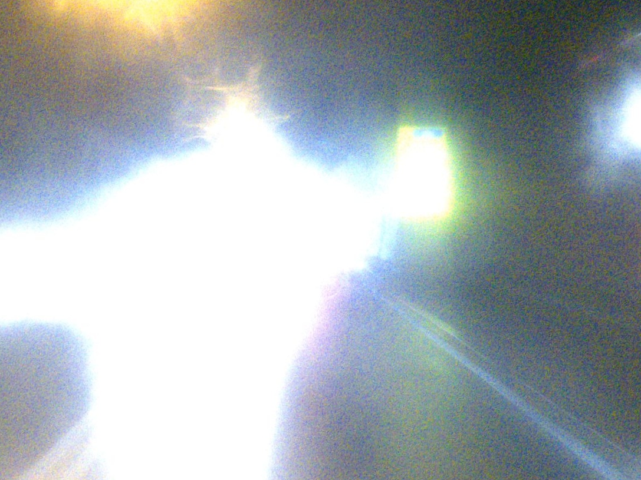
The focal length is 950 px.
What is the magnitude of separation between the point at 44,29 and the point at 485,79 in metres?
19.6

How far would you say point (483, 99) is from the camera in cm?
3286

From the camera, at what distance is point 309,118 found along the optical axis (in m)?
33.3

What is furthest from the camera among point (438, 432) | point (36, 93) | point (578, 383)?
point (438, 432)

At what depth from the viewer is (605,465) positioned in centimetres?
615

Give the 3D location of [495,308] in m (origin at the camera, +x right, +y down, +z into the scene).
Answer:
(6.01, 2.26, 32.85)

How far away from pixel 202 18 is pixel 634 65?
734 cm

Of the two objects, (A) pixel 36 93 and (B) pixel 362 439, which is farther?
(B) pixel 362 439

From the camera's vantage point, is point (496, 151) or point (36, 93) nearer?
point (36, 93)

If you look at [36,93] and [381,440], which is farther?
[381,440]

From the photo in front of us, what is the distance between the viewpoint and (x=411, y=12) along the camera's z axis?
1283 inches

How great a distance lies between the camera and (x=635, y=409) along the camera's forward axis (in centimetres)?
792

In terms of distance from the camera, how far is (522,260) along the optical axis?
108 feet

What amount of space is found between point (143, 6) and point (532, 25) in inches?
789

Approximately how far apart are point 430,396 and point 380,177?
24.4 feet

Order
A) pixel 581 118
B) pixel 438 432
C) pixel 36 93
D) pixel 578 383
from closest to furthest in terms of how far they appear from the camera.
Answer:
1. pixel 578 383
2. pixel 581 118
3. pixel 36 93
4. pixel 438 432

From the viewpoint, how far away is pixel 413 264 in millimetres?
33312

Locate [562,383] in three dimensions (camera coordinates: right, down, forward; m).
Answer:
(2.40, 1.35, 9.48)

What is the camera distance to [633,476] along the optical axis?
5.92 metres

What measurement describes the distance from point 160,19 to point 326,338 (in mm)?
18710

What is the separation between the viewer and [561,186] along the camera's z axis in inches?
1286

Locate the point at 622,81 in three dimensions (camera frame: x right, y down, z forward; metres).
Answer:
(4.37, -2.19, 13.81)

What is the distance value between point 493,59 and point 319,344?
1118cm
